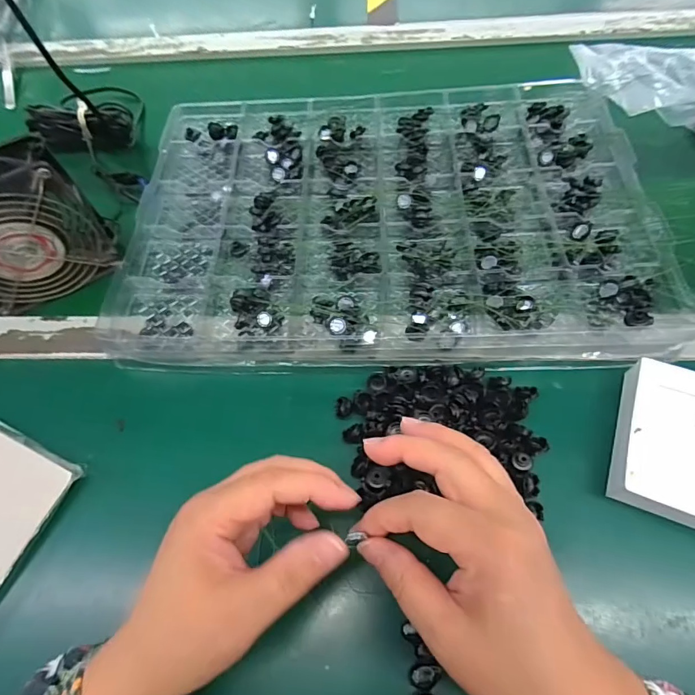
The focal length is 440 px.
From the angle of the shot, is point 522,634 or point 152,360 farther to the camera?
point 152,360

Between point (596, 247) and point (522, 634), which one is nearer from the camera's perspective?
point (522, 634)

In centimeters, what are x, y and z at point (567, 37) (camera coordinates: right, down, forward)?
(27.3, -38.4, 57.0)

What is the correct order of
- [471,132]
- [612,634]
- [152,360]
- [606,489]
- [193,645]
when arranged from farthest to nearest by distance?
[471,132] → [152,360] → [606,489] → [612,634] → [193,645]

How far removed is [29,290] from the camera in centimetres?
38.9

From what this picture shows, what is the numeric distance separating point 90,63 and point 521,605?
759mm

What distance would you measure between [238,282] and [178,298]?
0.169 feet

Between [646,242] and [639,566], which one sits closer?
[639,566]

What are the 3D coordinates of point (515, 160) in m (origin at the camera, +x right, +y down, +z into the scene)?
(0.159, -0.177, 0.431)

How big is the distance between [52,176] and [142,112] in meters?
0.27

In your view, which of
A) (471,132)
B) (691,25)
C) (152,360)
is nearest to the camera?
(152,360)

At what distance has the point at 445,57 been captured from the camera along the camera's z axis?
579mm

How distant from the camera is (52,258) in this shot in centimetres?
38.3

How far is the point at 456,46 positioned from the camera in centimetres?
58.4

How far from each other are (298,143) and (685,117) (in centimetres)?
39.7

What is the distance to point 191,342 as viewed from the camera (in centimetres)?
35.4

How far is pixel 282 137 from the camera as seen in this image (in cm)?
46.7

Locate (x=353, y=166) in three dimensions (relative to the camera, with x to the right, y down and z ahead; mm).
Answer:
(6, -174, 437)

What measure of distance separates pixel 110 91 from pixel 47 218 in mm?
296

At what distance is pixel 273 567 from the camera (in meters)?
0.19

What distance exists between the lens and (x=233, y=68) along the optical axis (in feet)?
1.94

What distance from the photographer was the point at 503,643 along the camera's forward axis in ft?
0.54
